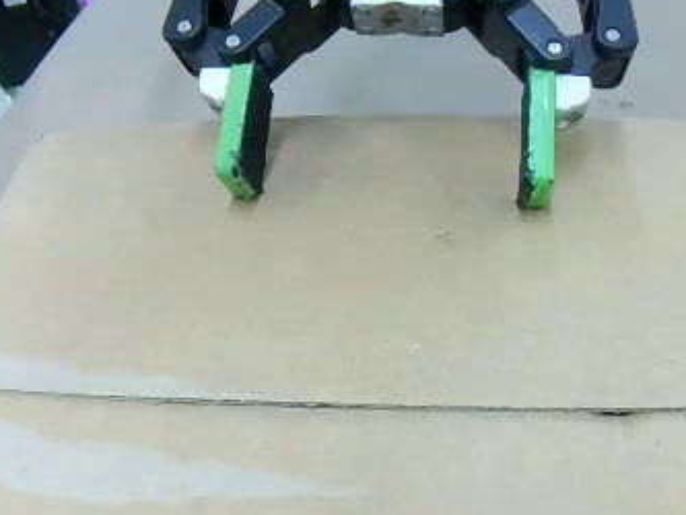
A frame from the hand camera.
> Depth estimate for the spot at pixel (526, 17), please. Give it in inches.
9
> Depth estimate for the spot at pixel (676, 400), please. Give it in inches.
7
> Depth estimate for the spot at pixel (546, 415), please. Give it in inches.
7
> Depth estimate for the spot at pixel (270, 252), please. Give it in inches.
9
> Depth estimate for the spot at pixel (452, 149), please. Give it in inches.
10
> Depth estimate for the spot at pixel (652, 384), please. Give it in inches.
7
